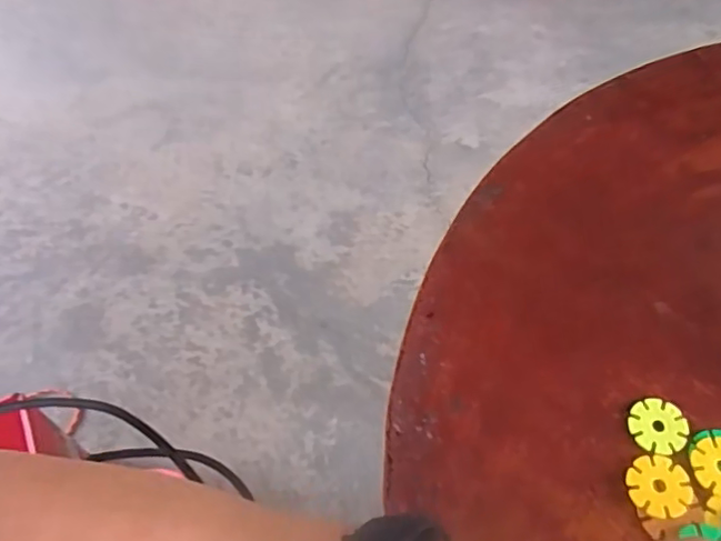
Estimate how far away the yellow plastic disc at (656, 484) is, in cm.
32.2
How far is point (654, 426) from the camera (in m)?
0.341
